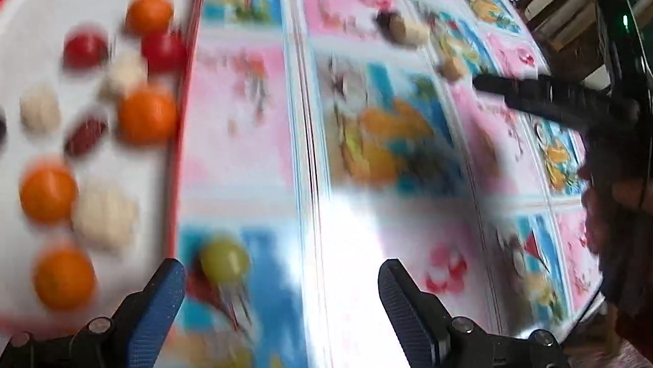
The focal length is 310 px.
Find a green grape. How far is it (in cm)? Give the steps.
Position in the image: (223, 257)
Edges: (200, 260), (250, 260)
Span in pixels = 250 - 200 = 50 px
Actual span: about 2.5 cm
Depth = focal length * actual span / span in pixels = 310 * 2.5 / 50 = 15.5 cm
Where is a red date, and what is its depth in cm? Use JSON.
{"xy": [89, 131], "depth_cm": 15.2}
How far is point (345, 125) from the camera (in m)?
0.219
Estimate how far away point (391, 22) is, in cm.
26.6
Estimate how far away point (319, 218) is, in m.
0.188
